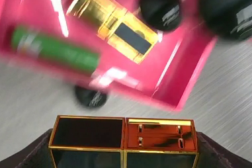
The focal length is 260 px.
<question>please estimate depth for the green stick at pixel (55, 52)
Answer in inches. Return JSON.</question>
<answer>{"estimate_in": 7.9}</answer>
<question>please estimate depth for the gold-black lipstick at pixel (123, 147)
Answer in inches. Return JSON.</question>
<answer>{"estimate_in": 4.9}</answer>
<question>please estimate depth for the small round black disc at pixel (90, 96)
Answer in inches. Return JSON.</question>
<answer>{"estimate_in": 8.2}</answer>
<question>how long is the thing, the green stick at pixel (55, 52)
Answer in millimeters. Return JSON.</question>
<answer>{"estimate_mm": 68}</answer>
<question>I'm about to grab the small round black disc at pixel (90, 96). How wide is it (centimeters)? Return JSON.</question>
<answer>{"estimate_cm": 1.5}</answer>
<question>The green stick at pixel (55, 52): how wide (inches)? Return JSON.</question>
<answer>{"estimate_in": 0.8}</answer>
